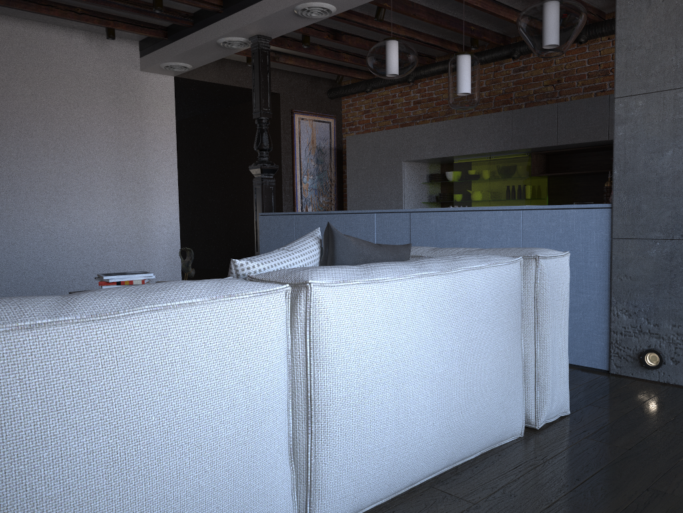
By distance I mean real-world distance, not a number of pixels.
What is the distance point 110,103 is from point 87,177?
832 millimetres

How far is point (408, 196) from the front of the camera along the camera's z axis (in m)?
6.91

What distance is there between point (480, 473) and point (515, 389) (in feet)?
1.16

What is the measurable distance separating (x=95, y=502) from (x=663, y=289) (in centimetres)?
257

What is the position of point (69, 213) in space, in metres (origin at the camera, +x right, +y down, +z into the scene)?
(-2.76, -0.48, 6.00)

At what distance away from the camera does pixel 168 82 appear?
6.68 m

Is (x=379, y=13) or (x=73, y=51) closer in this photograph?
(x=379, y=13)

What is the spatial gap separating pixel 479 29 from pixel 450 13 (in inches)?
21.3

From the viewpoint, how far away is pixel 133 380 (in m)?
1.10

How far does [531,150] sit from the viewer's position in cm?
590

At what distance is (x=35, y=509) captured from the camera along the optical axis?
97 centimetres

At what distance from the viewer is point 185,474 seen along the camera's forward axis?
3.81 feet

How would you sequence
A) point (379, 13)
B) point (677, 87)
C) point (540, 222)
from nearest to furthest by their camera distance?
point (677, 87) → point (540, 222) → point (379, 13)

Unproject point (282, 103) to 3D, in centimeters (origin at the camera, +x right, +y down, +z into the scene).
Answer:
(-78, -206, 778)

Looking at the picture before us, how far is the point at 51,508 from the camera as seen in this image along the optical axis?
99 centimetres

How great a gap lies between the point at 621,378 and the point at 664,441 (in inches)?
32.5

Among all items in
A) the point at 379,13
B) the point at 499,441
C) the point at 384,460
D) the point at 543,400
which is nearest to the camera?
the point at 384,460

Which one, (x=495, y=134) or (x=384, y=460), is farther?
(x=495, y=134)

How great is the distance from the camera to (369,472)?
5.09 ft

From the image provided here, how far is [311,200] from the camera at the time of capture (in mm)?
8129

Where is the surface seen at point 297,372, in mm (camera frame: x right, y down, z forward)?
(-107, 275, 1452)

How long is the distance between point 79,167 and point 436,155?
3752mm

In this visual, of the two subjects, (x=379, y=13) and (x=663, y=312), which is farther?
(x=379, y=13)
